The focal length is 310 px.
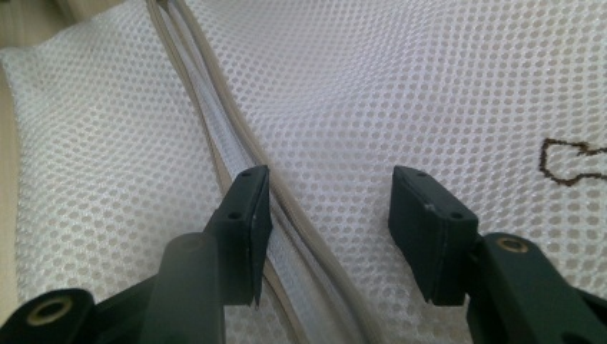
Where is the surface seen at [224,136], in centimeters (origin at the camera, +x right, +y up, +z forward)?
(-3.2, 1.4, 12.8)

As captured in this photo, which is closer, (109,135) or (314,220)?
(314,220)

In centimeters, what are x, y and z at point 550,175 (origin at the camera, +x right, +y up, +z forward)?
(7.6, -0.1, 9.5)

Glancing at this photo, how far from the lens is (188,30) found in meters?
0.158

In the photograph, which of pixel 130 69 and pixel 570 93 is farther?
pixel 130 69

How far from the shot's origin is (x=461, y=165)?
0.112 metres

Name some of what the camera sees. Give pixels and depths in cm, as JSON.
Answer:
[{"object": "zipper", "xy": [215, 108], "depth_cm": 13.6}]

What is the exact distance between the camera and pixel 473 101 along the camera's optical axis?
0.121m

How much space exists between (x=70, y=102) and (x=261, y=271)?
13.0 centimetres

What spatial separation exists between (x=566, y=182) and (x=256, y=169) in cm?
9.3

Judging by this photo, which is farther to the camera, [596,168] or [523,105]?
[523,105]

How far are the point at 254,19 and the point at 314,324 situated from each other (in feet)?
0.514

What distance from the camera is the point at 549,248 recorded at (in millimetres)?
89

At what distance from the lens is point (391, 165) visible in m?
0.113

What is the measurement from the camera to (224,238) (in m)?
0.070

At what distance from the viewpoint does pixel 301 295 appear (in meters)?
0.093

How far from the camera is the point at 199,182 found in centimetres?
11.6

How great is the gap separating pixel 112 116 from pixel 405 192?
12.8 centimetres
